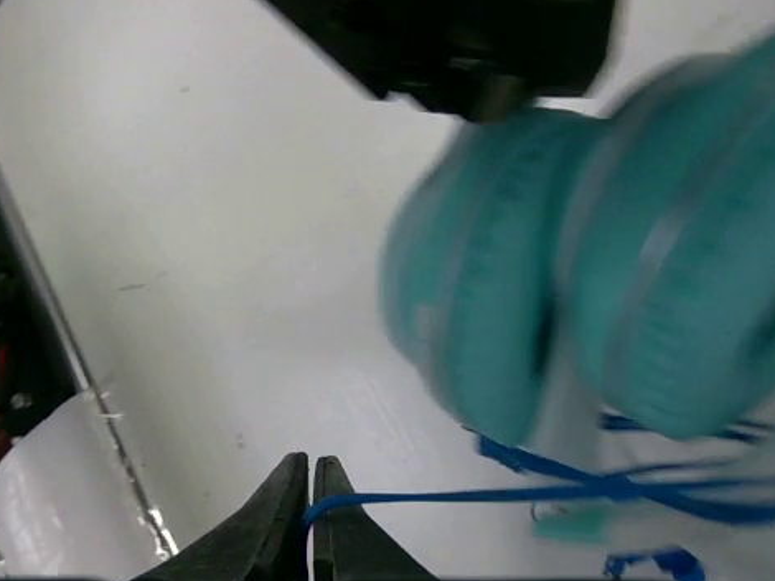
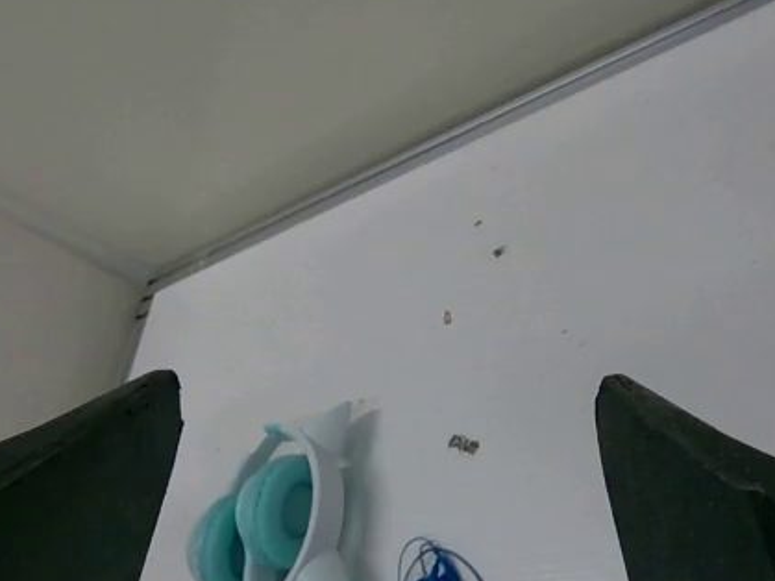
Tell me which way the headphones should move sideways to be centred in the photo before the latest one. left
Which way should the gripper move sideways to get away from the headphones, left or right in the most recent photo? right
